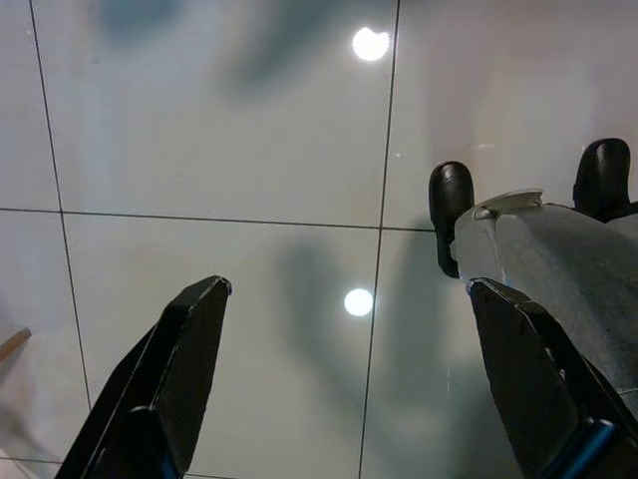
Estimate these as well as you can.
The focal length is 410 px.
What's the distance from my viewpoint to pixel <220, 263> in metres?
0.745 m
Pixel <550, 367> is it farther from camera than pixel <378, 194>? Write 1 for yes and 0 for no.
0
Which one is closer to the lens, pixel <581, 162> or pixel <386, 347>, in this image?
Pixel <581, 162>
Along the viewing direction, how far away is pixel <73, 315> in metres?
0.814 m
At what distance from the camera does pixel <250, 171> appear in metres?
0.683 m
how far pixel <250, 171> from pixel <220, 263>
Measure in metres.
0.184 m
